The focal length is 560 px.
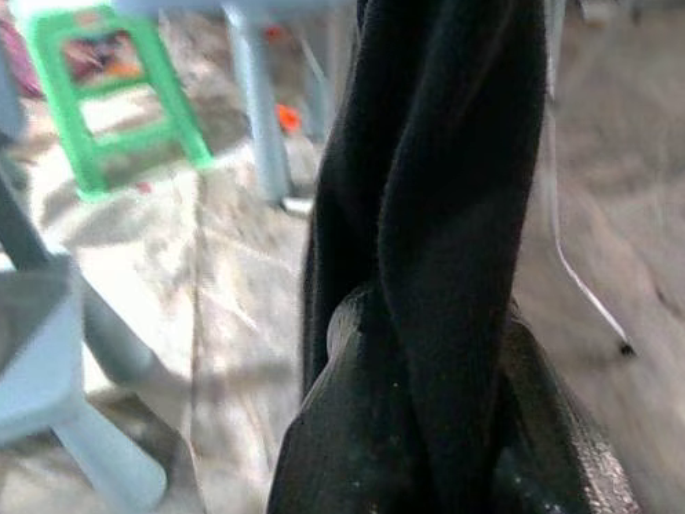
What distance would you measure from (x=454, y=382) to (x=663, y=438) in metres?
0.976

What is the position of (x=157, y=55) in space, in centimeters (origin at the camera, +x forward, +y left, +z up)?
(128.0, 41.3, 45.2)

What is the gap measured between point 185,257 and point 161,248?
66mm

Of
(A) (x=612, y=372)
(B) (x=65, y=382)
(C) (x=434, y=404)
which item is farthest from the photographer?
(A) (x=612, y=372)

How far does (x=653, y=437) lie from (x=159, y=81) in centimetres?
124.6

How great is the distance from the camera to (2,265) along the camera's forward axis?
0.832 meters

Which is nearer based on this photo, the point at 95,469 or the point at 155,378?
the point at 95,469

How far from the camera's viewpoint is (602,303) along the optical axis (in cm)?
104.1

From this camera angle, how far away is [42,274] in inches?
31.70

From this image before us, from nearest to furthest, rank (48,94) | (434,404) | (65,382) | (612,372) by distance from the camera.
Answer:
(434,404) → (65,382) → (612,372) → (48,94)

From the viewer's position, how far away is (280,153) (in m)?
1.238

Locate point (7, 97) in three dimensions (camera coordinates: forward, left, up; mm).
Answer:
(692, 400, 191)

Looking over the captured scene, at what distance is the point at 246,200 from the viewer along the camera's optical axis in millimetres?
1339

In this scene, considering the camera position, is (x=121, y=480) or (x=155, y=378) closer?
(x=121, y=480)

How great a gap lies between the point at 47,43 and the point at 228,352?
2.452 ft

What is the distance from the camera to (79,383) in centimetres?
70.6

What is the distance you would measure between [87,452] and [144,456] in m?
0.099

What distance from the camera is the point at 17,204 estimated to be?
781 mm

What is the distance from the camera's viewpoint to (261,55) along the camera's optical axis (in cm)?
108.3

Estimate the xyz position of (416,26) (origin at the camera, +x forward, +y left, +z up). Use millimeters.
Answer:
(64, -9, 27)

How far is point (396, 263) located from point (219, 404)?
0.949 metres

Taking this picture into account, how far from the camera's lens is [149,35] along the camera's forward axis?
1.251 meters
